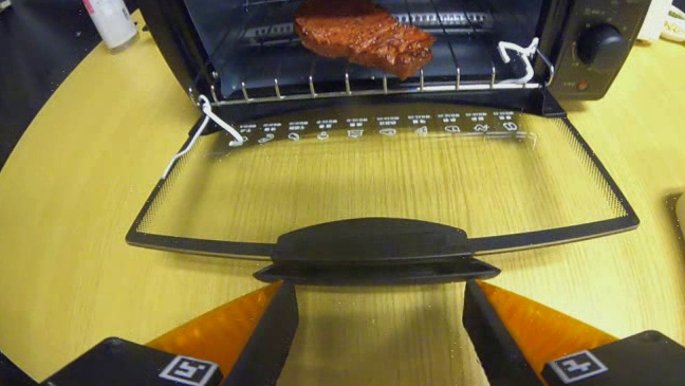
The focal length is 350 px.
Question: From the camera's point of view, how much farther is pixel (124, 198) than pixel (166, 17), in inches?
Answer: My estimate is 3.8 inches.

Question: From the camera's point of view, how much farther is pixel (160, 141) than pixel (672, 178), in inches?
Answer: My estimate is 4.3 inches.

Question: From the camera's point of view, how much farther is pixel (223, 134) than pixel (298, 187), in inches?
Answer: My estimate is 1.5 inches.

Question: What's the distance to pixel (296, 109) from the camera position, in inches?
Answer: About 9.9 inches from the camera.

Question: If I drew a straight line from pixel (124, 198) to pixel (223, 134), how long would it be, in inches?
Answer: approx 4.5 inches

